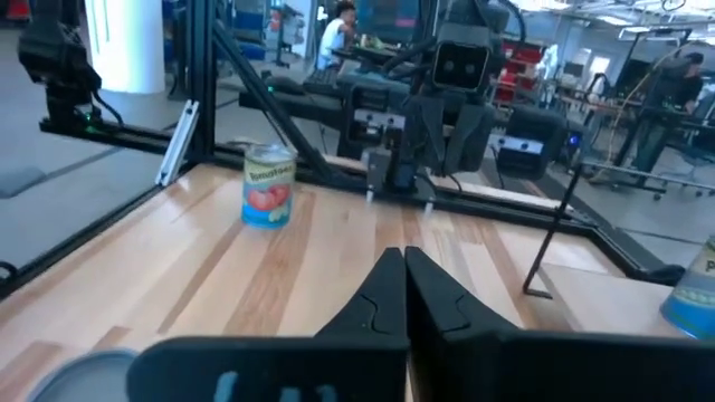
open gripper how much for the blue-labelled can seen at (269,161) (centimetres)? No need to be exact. 6
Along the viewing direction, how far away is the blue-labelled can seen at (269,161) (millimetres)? 459
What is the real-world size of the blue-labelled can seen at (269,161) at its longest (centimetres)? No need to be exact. 11
